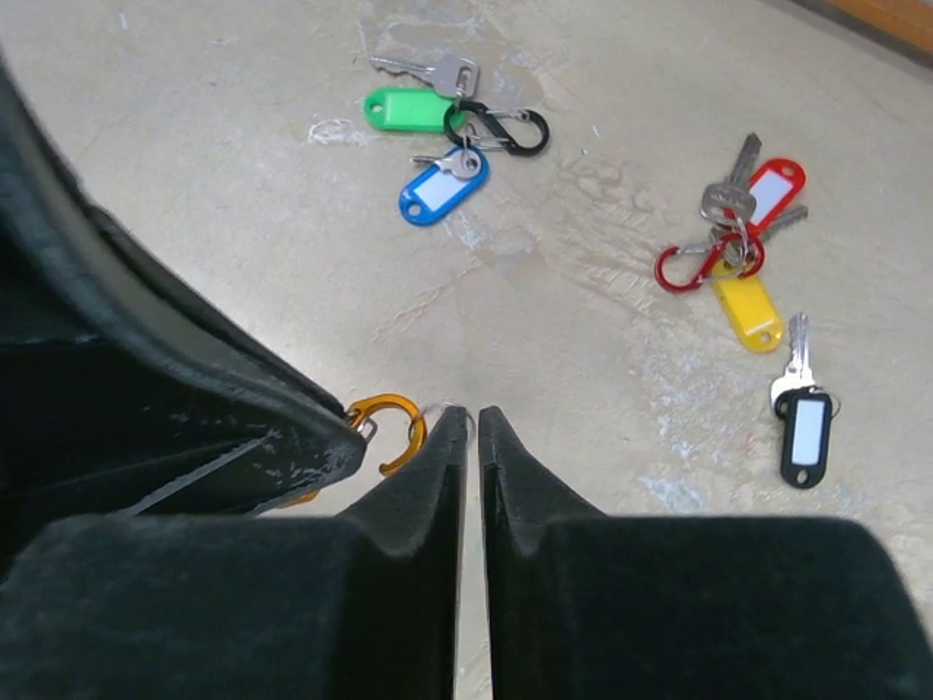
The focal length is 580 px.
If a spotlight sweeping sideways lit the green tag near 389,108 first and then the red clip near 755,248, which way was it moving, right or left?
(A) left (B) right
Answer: (B)
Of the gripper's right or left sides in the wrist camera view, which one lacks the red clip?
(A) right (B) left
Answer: (B)
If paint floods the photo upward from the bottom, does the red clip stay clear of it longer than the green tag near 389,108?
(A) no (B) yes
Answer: (A)
